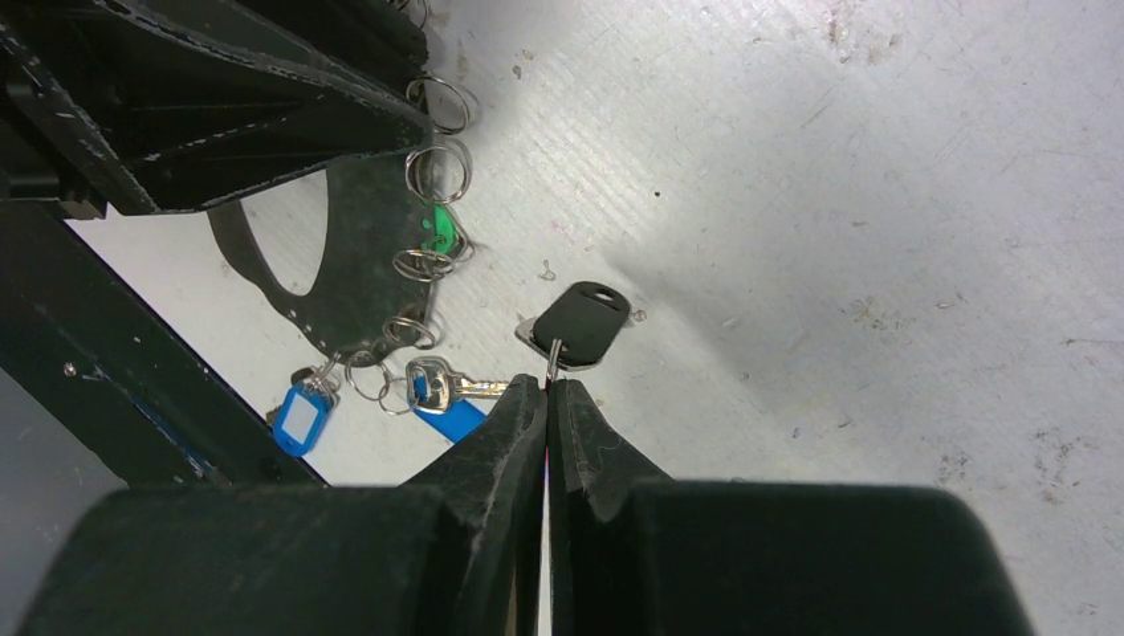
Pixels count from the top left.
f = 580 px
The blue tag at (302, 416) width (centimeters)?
Around 2.5 cm, I'd say.
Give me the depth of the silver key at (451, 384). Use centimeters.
24.9 cm or so.
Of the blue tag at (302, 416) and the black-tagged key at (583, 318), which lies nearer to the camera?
Closer: the black-tagged key
